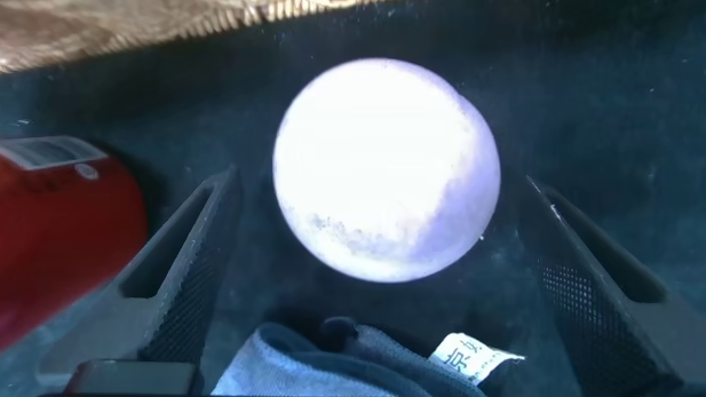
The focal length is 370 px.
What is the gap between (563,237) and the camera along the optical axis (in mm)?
96

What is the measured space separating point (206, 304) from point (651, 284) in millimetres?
104

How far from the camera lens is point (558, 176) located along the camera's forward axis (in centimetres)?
13.3

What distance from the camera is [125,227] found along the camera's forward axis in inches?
4.74

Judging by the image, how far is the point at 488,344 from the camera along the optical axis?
0.483ft

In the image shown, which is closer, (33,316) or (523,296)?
(33,316)

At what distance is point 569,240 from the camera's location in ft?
0.305

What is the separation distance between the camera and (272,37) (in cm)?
12.1

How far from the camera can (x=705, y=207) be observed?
0.134 metres

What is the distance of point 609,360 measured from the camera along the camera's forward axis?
0.078 meters

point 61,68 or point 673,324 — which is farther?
point 61,68

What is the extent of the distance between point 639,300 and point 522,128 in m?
0.067

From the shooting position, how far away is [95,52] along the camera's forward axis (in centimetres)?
11.9

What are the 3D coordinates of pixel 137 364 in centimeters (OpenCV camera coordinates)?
(-3.8, 2.9, 6.4)

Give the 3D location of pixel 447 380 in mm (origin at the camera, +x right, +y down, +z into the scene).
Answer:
(37, 71, 144)

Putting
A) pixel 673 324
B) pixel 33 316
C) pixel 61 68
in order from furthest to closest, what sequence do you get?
pixel 61 68
pixel 33 316
pixel 673 324

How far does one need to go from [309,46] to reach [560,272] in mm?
101

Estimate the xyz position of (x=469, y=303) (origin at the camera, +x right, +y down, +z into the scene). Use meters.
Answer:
(0.045, 0.041, 0.143)

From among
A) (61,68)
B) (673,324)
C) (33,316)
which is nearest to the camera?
(673,324)

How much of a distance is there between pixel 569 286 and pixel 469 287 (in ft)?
0.169

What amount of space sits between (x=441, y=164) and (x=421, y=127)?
0.010 meters

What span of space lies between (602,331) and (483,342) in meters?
0.073

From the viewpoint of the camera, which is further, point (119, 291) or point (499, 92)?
point (499, 92)
